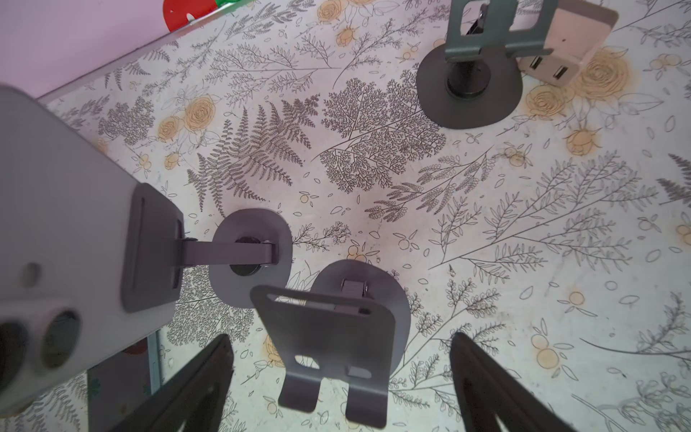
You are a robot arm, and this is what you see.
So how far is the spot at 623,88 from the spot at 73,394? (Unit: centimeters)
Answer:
About 53.5 cm apart.
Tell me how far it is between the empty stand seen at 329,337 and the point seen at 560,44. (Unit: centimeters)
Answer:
They're about 24.0 cm apart.
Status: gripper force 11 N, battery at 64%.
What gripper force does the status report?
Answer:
The reported gripper force is 11 N.
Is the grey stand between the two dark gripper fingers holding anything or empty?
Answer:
It is empty
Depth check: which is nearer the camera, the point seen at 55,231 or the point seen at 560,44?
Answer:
The point seen at 55,231 is closer.
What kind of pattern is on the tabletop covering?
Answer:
Floral
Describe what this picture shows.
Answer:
A close view from above of several grey stands with round bases on a pale surface printed with leaves and flowers, with dark gripper fingers at the bottom edge.
